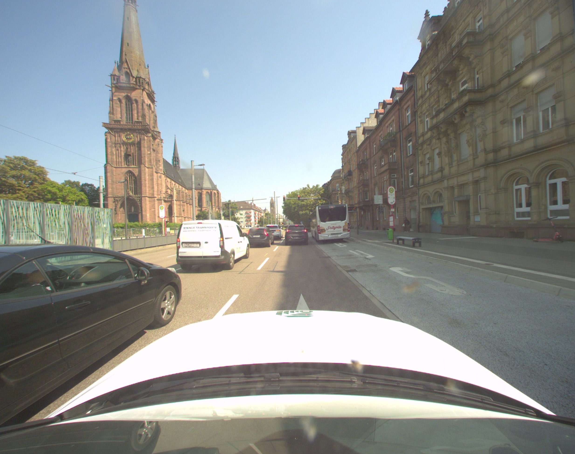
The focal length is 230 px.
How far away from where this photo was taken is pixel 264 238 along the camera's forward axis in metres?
16.0

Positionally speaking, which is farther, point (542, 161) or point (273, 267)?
point (542, 161)

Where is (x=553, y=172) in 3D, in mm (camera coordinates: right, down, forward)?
(17170, -3437, 14256)

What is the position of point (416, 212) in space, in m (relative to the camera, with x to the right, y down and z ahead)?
(14.93, -1.62, 25.93)

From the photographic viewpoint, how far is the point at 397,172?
1093 inches

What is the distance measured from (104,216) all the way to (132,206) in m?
67.8

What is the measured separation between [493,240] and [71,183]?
102 m

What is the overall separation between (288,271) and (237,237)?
278 centimetres

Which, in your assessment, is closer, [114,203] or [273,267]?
[273,267]

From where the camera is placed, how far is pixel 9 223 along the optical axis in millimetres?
8894

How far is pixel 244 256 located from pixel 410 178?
76.0 feet

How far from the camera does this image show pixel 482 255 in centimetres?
799

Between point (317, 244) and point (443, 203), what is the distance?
1213 centimetres

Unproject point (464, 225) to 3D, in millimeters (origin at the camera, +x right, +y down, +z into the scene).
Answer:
(13962, -113, 17552)

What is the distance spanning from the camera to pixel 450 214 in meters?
18.6

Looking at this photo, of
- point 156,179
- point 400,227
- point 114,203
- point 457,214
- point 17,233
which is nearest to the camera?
point 17,233

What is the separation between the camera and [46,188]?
5069cm

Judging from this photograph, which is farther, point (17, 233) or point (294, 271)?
point (17, 233)

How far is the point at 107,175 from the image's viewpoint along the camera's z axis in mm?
66256

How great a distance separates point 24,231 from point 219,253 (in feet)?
27.9

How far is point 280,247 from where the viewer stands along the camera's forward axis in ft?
52.9

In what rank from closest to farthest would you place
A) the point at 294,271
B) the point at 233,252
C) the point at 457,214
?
1. the point at 294,271
2. the point at 233,252
3. the point at 457,214

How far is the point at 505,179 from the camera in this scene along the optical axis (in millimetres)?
13958
